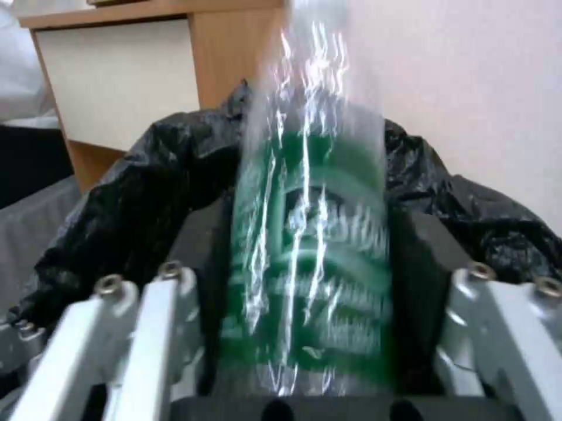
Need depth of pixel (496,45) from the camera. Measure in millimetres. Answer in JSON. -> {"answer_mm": 471}
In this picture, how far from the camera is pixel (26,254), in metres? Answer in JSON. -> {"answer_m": 0.592}
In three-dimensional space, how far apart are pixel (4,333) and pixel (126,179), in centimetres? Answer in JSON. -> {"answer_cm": 8.1}
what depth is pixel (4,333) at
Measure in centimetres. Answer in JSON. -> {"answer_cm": 14.2}
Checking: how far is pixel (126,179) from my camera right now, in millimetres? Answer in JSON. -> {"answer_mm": 165}
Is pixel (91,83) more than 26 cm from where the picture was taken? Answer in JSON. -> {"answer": true}
